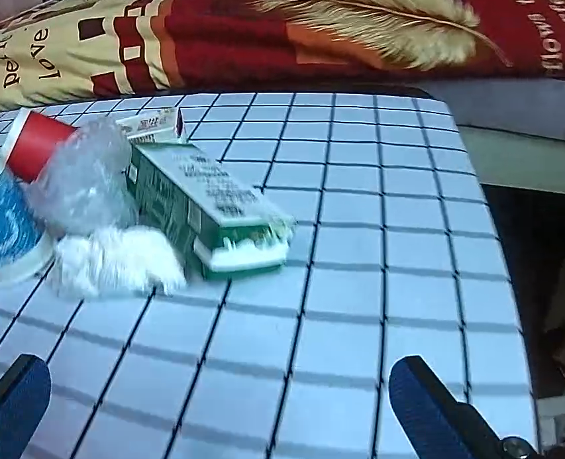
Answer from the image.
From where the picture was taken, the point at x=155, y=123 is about 345 mm away.
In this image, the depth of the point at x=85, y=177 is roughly 222 mm.
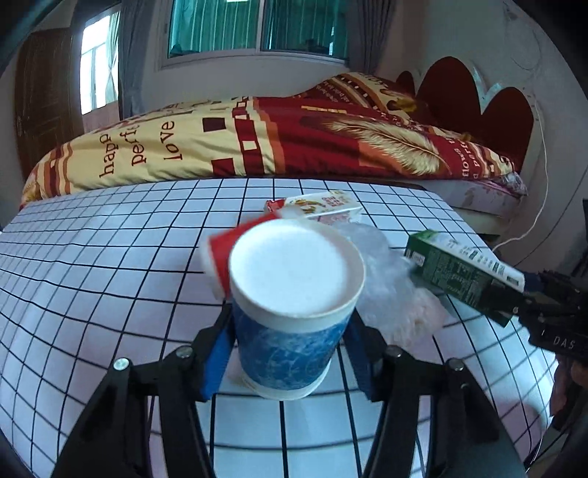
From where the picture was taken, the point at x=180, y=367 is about 66 mm away.
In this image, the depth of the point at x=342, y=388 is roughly 132 mm.
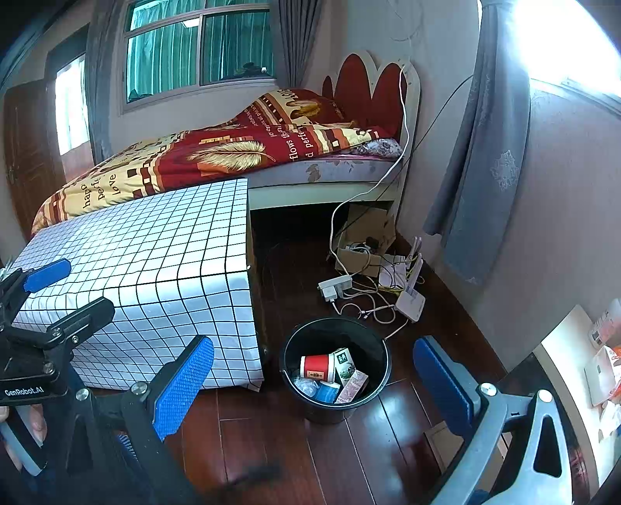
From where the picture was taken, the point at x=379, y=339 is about 521 mm away.
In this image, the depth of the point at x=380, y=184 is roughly 1033 mm.
